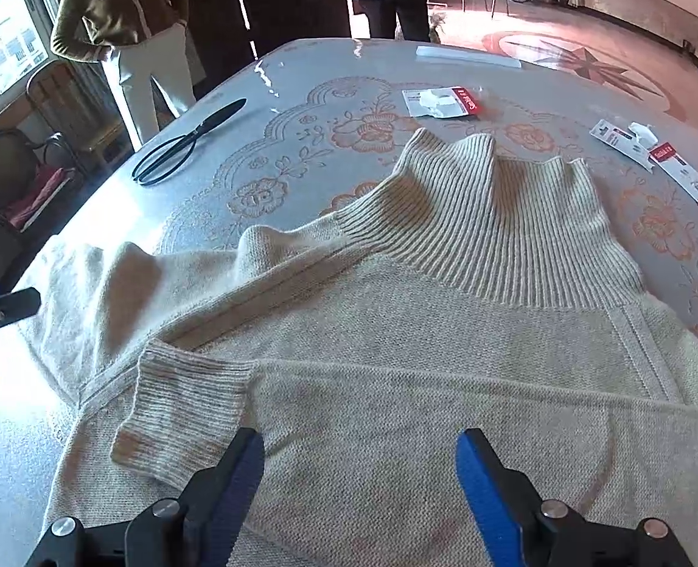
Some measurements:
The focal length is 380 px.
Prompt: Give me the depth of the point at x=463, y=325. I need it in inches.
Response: It's about 8.7 in away.

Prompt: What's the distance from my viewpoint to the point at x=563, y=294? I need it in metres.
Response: The point at x=563, y=294 sits about 0.224 m away.

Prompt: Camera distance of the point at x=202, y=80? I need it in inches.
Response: The point at x=202, y=80 sits about 97.1 in away.

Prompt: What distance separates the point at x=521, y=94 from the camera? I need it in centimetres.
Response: Depth: 41.7 cm.

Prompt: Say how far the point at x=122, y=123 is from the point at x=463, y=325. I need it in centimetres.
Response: roughly 218.7 cm

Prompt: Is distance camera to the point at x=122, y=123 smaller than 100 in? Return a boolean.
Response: True

